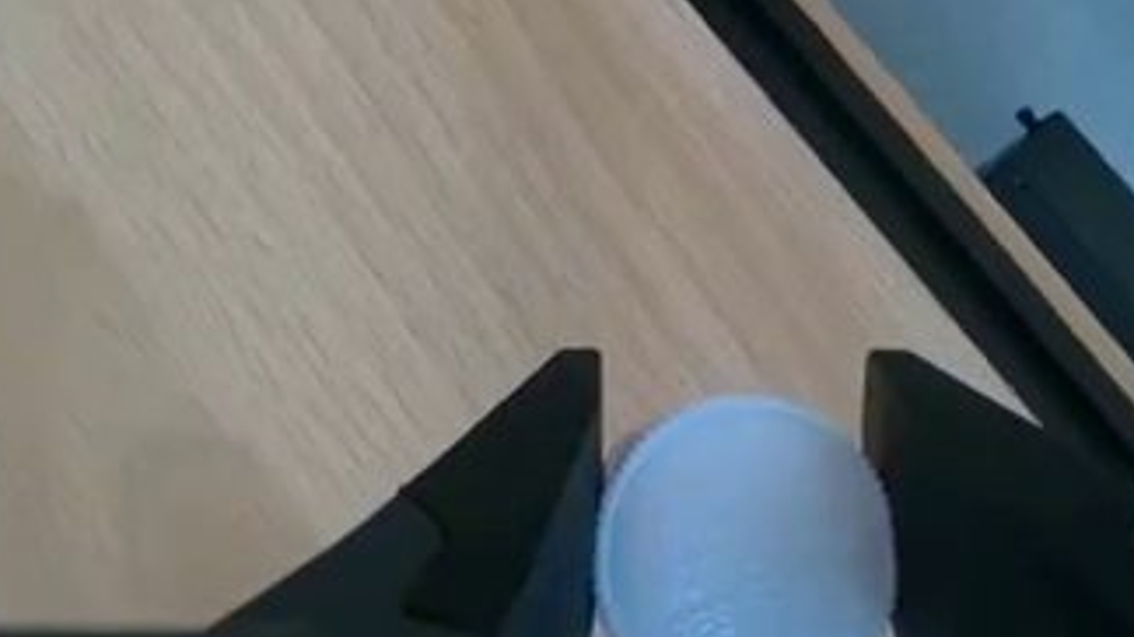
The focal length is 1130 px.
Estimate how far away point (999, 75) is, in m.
1.244
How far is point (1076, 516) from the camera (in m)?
0.071
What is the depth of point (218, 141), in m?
0.159
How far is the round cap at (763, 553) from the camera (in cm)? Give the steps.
Actual size: about 2.5 cm
Endpoints: (607, 632), (883, 494)
Size in pixels = sqrt((883 - 607)^2 + (632 - 494)^2) = 309 px
Distance = focal length * actual size / size in pixels = 1130 * 2.5 / 309 = 9.1 cm
